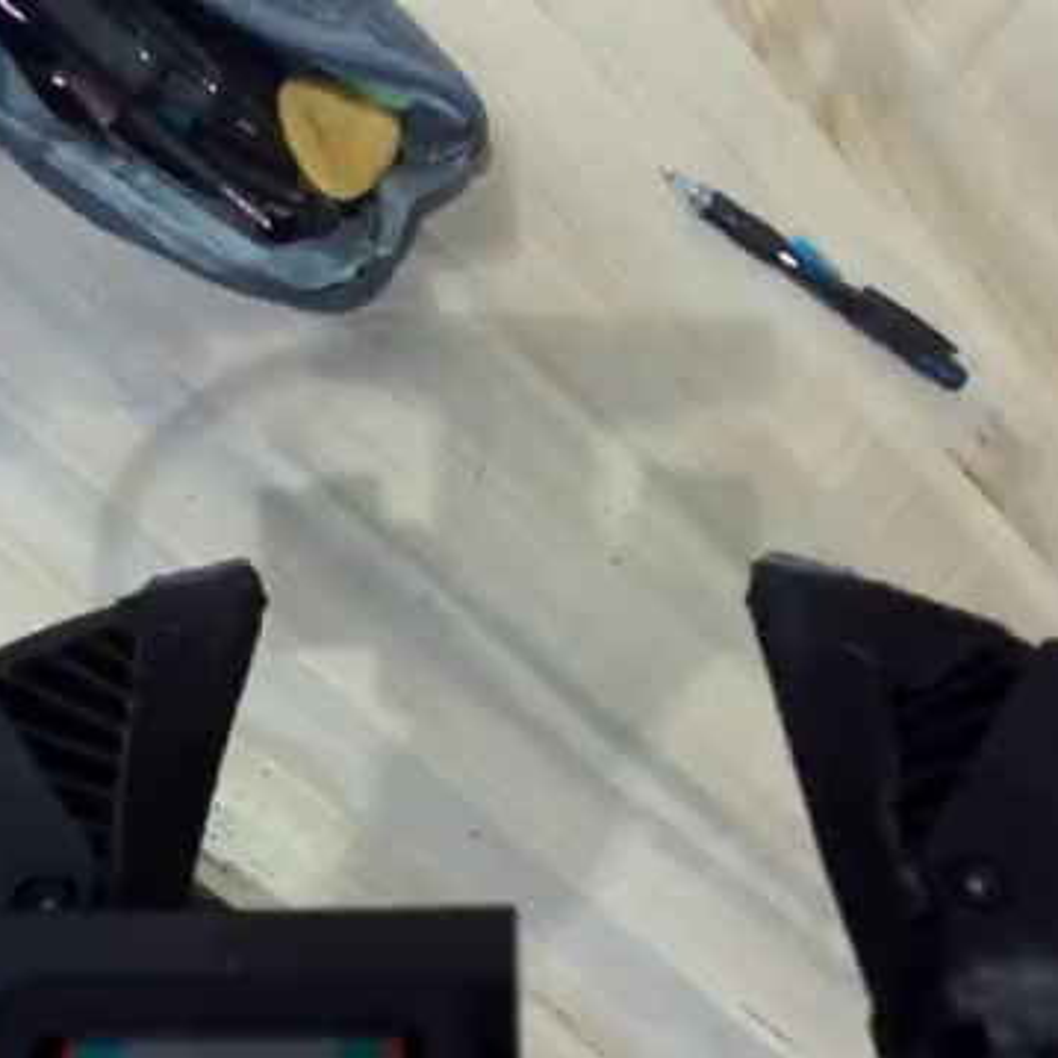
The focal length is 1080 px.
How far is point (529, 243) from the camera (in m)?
0.40
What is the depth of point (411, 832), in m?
0.44
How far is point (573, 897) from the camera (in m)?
0.46
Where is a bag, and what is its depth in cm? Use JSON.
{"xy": [222, 134], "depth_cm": 35.3}
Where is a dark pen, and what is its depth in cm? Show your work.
Location: (814, 278)
Edge pixels: (675, 171), (968, 379)
Span in the image = sqrt((968 - 675)^2 + (379 - 171)^2) = 359 px
Physical span: about 14.2 cm
Depth = focal length * physical span / span in the image = 1080 * 14.2 / 359 = 42.7 cm
